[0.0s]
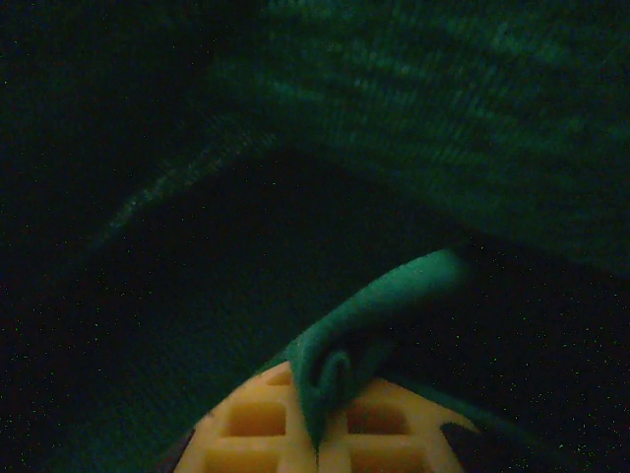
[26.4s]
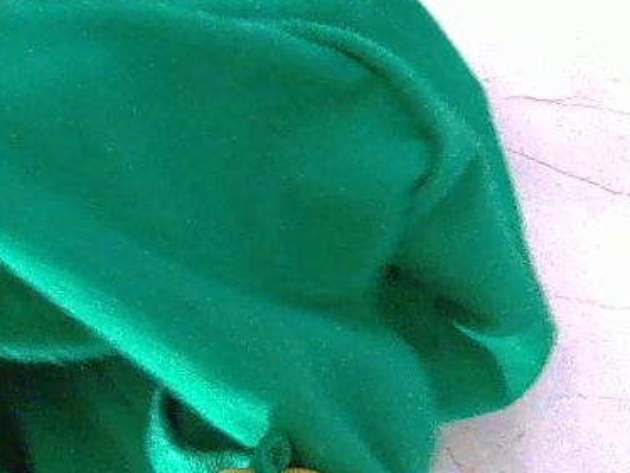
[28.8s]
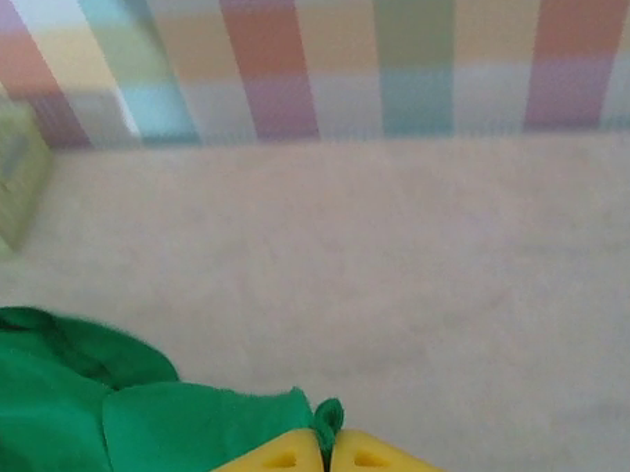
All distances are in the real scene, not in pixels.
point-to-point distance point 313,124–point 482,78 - 22.0 cm
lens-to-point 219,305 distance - 55.2 cm
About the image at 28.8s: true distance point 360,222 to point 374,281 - 8.5 cm
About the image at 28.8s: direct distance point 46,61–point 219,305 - 43.0 cm
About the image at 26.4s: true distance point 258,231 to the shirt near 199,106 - 2.4 cm
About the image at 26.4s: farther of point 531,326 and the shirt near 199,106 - Point 531,326
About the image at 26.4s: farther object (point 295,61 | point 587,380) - Point 587,380
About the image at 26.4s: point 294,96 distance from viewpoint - 12.3 cm
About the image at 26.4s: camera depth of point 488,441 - 18.5 cm
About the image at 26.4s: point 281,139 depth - 12.2 cm
